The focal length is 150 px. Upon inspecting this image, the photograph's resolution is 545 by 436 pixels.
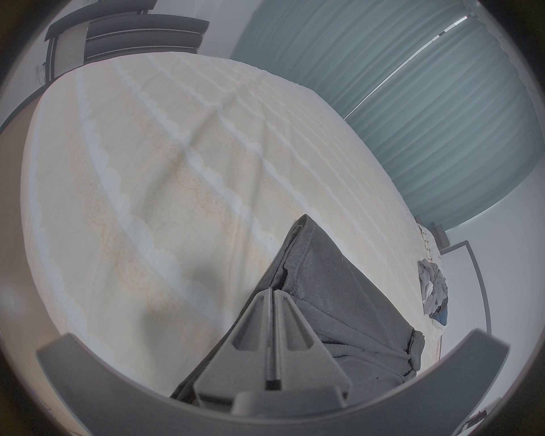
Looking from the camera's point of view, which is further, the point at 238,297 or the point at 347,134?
the point at 347,134

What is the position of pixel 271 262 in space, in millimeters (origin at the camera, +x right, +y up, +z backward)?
(0, -40, -128)

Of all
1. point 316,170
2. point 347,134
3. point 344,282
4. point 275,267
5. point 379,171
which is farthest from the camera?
point 379,171

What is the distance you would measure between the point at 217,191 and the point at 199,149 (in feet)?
0.175

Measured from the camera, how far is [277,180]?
179 mm

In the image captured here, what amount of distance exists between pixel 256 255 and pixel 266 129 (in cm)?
20.3

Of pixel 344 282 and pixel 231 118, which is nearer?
pixel 344 282

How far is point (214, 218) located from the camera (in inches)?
4.59

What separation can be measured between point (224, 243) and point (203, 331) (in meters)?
0.066

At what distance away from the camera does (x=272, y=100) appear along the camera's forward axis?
0.307 meters

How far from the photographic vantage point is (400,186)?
1184 mm

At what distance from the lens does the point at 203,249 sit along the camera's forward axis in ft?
0.335

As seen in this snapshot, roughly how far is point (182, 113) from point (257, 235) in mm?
173

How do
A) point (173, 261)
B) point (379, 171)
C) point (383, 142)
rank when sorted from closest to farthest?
point (173, 261), point (379, 171), point (383, 142)

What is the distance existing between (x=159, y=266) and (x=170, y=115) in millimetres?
164

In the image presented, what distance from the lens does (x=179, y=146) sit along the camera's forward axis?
12.2 cm

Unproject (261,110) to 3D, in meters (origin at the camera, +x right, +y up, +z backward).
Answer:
(-0.018, 0.205, -0.244)

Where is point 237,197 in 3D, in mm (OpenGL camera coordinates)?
(-32, 19, -137)

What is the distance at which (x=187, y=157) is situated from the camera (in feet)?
0.403

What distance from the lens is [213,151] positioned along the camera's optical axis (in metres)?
0.143

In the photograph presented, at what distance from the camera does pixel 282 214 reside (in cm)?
16.0

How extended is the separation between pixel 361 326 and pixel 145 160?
0.978 ft

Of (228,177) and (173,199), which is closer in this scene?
(173,199)
